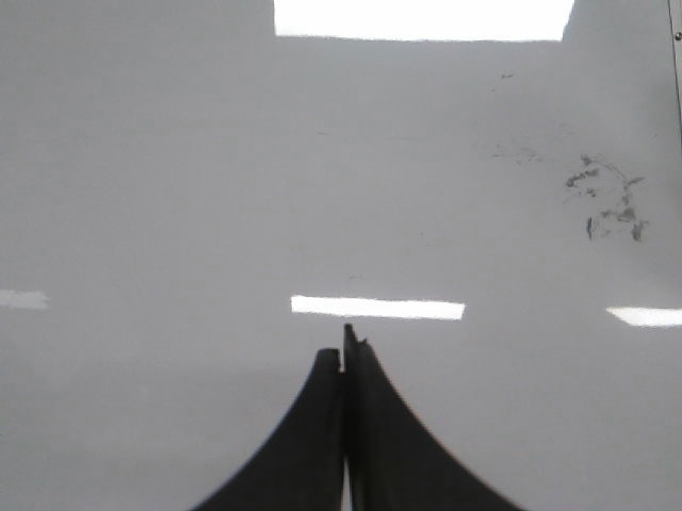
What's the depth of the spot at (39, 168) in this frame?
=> 35.4cm
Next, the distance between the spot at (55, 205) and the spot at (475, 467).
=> 31.6cm
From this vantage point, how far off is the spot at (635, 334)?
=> 33.8cm
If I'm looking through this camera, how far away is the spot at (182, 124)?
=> 36.0cm
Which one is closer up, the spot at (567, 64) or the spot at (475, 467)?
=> the spot at (475, 467)
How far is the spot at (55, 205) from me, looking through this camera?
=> 34.9cm
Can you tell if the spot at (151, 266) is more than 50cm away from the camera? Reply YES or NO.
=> NO
